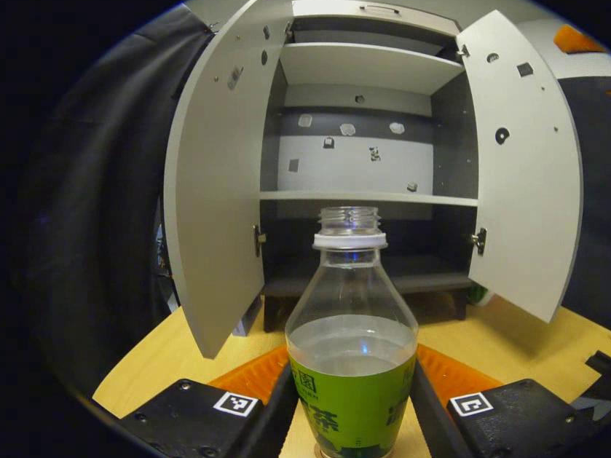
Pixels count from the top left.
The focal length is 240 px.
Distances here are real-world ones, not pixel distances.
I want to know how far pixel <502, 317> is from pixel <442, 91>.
around 780 mm
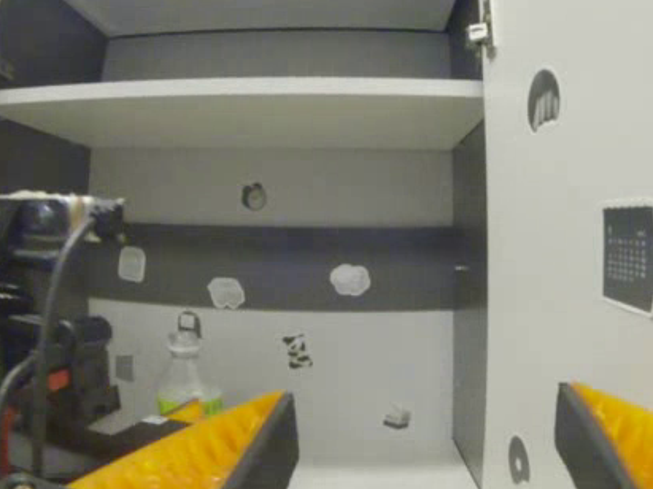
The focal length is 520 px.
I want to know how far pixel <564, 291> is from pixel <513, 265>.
around 82 mm
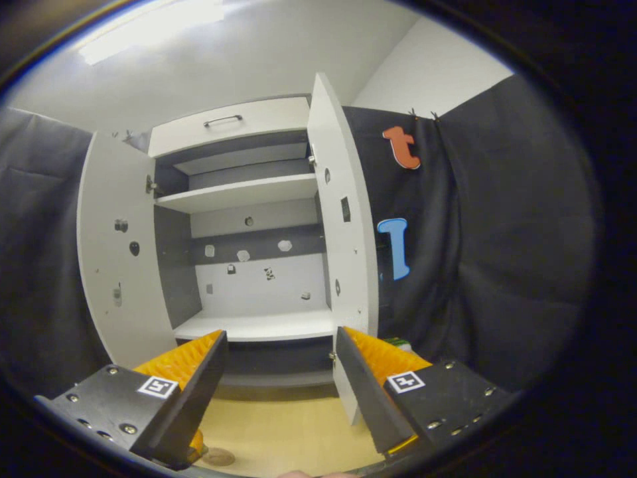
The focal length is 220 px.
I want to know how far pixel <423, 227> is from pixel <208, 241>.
around 977 mm
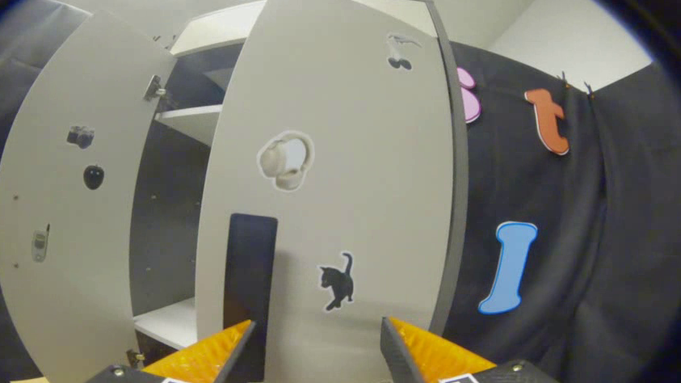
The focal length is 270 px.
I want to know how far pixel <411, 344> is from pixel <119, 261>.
around 431 mm
